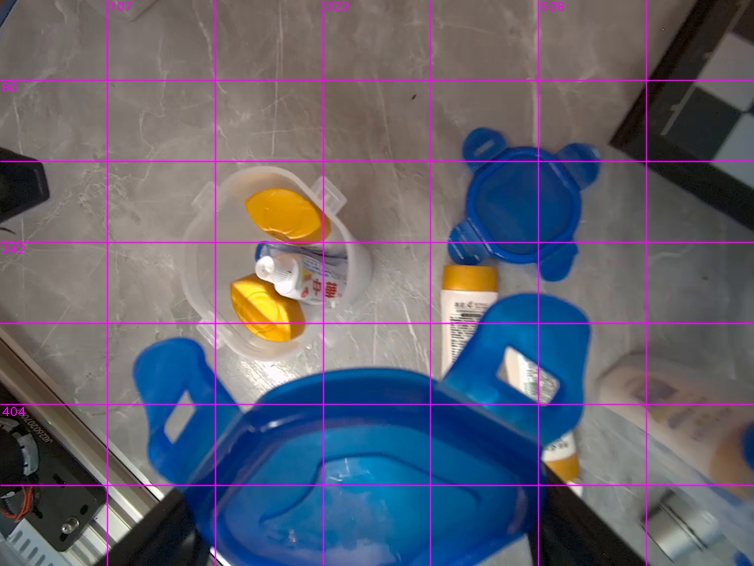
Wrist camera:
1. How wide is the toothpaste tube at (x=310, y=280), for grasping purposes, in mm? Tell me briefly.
A grasp on the toothpaste tube at (x=310, y=280) requires a jaw opening of about 27 mm.
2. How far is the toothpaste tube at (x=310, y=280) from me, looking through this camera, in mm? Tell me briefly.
The camera sees the toothpaste tube at (x=310, y=280) at a depth of 178 mm.
